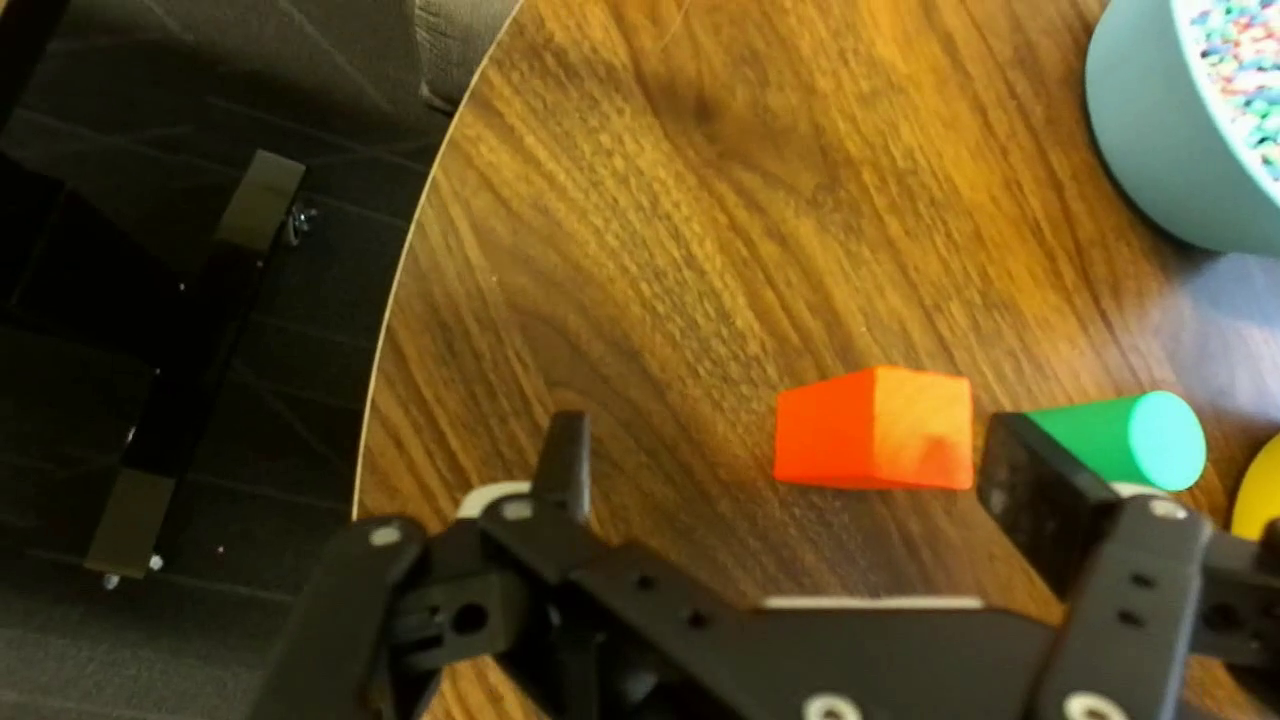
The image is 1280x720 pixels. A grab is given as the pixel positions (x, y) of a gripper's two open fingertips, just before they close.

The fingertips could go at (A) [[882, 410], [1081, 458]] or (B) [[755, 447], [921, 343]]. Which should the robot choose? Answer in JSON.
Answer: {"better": "B", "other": "finger_hits_object"}

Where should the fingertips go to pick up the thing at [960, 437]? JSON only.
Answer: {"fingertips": [[801, 332], [920, 530]]}

